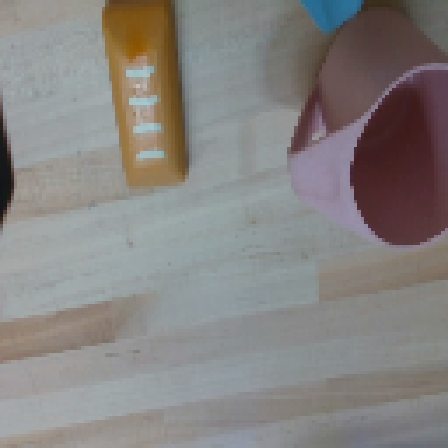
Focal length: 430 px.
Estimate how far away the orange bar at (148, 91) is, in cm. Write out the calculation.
Actual size ≈ 4.4 cm
Endpoints: (114, 95), (180, 88)
Size in pixels = sqrt((180 - 114)^2 + (95 - 88)^2) = 66 px
Distance = focal length * actual size / size in pixels = 430 * 4.4 / 66 = 28.7 cm
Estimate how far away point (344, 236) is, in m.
0.360
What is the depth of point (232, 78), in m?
0.309
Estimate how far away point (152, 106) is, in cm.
29.0
